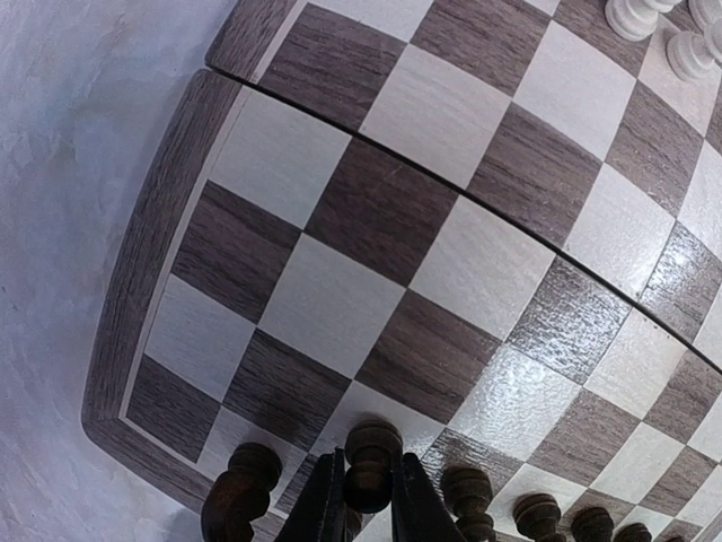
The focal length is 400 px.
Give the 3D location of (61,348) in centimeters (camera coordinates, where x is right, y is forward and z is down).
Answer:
(-14.0, 14.7, 3.6)

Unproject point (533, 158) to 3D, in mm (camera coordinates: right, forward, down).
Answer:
(44, 94, -29)

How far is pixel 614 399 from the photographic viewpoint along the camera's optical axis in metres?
0.102

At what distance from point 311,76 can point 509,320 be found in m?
0.083

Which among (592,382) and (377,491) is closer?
(377,491)

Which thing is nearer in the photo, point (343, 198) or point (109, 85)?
point (343, 198)

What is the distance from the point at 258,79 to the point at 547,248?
8.9cm

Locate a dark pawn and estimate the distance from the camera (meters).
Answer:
(372, 443), 0.103 meters

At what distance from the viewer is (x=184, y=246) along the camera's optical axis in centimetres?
10.6

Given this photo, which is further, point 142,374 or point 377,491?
point 142,374

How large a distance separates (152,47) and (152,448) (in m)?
0.150

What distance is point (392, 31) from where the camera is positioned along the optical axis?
9.2cm

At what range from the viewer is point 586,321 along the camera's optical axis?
0.325ft

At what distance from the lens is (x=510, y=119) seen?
0.093 metres

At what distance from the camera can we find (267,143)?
0.099m

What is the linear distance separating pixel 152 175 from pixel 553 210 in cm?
11.2

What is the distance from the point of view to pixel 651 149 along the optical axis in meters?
0.090

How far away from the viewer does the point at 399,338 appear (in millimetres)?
105
